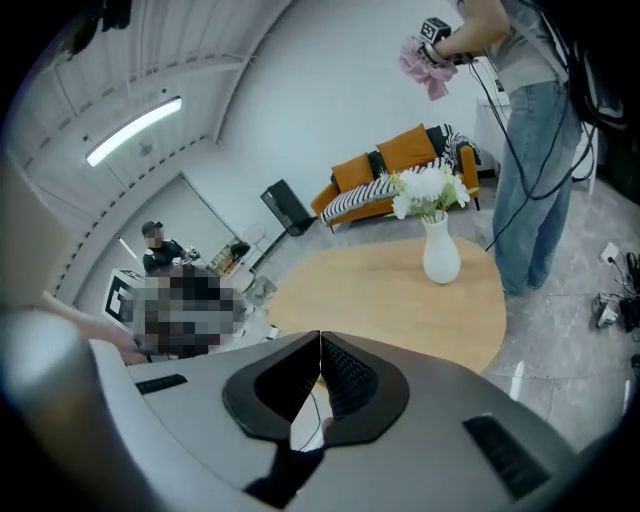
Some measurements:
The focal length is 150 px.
1. Point [362, 242] — depth?
1.57 metres
2. Range to point [187, 178]?
2.21 metres
3. I want to know how far point [282, 272] is from point [315, 321].
1.83 metres
4. What is the Euclidean distance between point [289, 144] and point [362, 242]?
1.87 metres
5. Give me the depth of point [342, 329].
0.46 metres
6. What's the distance to point [289, 144] from the camera position?
1.98 metres
7. Depth difference? point [336, 142] vs. point [315, 321].
1.11 metres
8. Range to point [282, 272]?
2.29 metres
